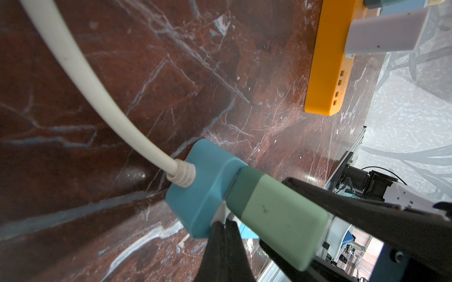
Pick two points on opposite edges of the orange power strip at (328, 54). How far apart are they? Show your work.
Physical span: about 4.7 cm
Endpoints: (314, 52), (353, 59)
Span in the image = sqrt((353 - 314)^2 + (59 - 52)^2) = 40 px
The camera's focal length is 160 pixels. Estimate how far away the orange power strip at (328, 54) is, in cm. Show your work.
Distance = focal length * physical span / span in the image = 160 * 4.7 / 40 = 18.8 cm
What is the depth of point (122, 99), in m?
0.073
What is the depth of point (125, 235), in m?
0.091
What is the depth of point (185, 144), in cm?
10.2
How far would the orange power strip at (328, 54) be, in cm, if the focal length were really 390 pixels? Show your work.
Distance = focal length * physical span / span in the image = 390 * 4.7 / 40 = 45.8 cm
